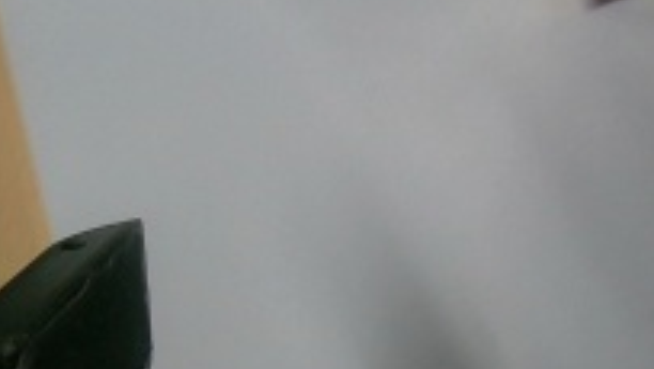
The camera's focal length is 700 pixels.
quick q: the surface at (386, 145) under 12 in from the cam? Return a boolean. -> True
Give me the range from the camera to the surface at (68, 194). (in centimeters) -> Approximately 21.2 cm.
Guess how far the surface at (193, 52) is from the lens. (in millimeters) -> The depth is 221 mm.
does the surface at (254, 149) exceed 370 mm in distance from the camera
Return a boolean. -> False
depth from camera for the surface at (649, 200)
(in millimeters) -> The camera is 167 mm from the surface at (649, 200).
